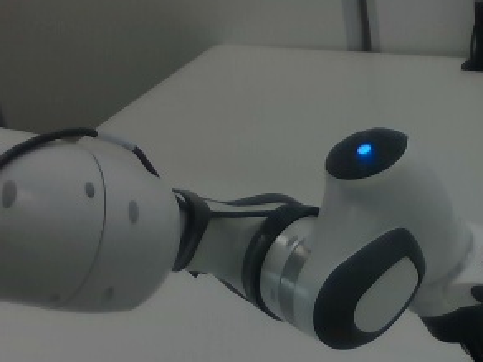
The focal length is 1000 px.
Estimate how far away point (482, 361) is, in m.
0.991
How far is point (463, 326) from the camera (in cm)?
91.9
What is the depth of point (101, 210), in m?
0.616
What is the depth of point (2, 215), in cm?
57.5
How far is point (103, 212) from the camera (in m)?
0.616
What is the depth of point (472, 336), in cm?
93.1
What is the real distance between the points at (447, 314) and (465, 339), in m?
0.038
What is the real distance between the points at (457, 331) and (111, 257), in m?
0.399
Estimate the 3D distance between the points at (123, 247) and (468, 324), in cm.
39.6
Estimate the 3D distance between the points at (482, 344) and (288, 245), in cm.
23.2
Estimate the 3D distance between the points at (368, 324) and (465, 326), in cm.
15.1
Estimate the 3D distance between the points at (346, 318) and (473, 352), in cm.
22.6
